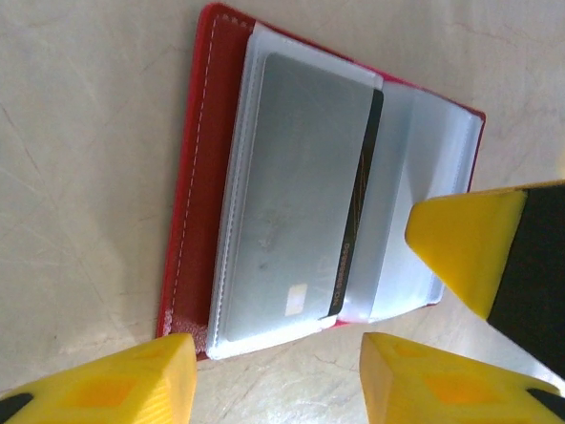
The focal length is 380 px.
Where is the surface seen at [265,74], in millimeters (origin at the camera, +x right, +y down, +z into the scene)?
(-4, -37, 100)

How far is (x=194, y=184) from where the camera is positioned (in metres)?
0.101

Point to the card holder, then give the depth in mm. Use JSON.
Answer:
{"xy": [189, 192], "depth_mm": 102}

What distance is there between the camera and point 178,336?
0.086 metres

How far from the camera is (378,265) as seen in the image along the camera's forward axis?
0.152 metres

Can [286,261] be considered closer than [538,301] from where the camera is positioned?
No

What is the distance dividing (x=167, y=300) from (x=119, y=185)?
36mm

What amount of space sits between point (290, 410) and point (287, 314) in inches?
2.25

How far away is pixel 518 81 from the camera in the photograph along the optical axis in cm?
21.7

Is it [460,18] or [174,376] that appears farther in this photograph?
[460,18]

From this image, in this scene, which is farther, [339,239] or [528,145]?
[528,145]

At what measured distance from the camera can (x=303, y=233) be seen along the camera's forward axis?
123 millimetres

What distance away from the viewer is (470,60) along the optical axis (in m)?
0.181

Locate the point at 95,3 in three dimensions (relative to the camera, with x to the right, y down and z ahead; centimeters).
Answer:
(-4.2, -4.7, 8.2)

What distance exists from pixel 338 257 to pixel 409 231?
0.089 feet

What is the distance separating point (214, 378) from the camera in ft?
0.420

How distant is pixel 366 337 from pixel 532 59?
8.69 inches

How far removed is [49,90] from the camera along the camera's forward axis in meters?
0.081
